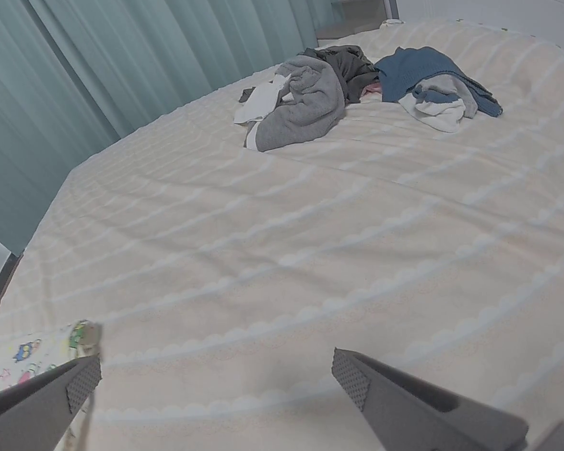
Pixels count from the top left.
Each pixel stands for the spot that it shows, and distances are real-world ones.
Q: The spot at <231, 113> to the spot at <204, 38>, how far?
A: 0.781 metres
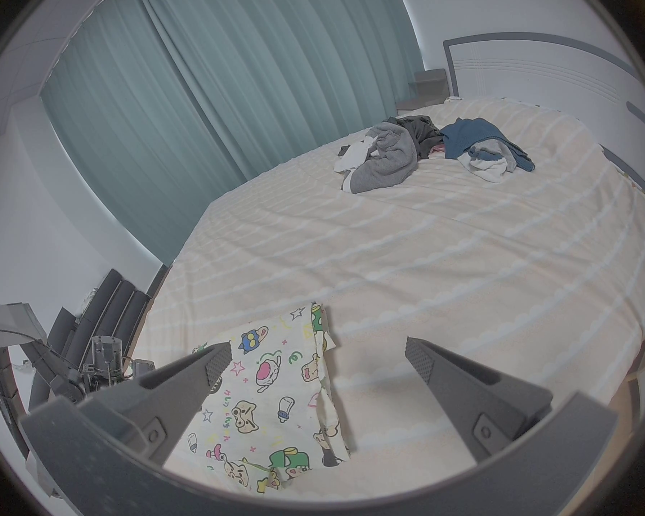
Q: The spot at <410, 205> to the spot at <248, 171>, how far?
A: 1.370 metres
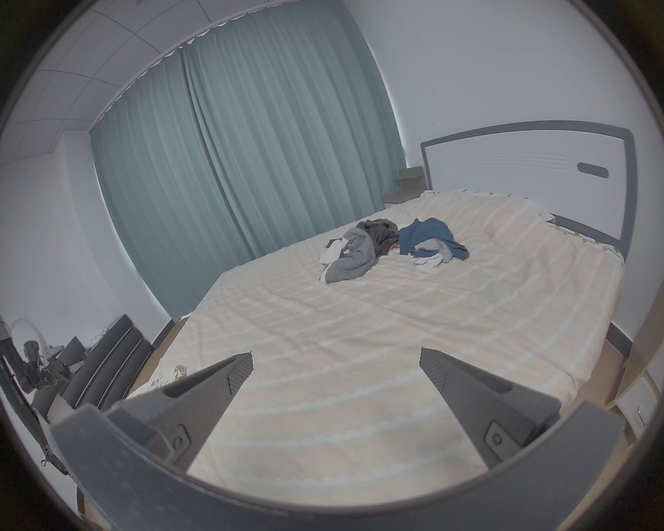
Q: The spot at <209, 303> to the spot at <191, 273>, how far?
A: 1.105 metres
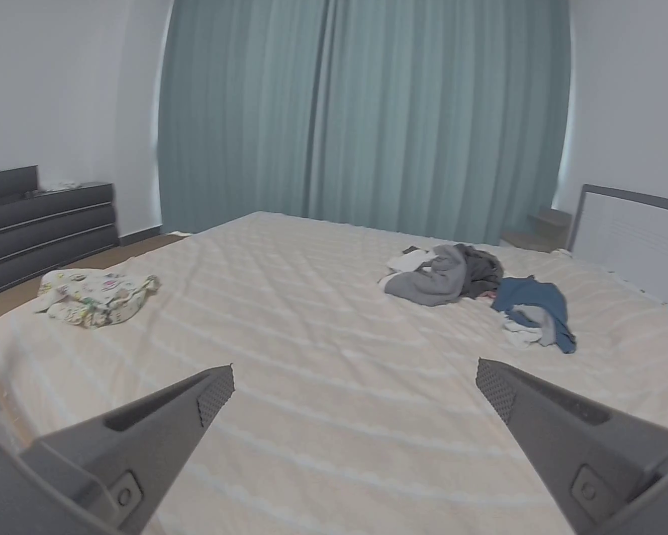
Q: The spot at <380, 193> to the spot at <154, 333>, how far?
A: 1.512 metres
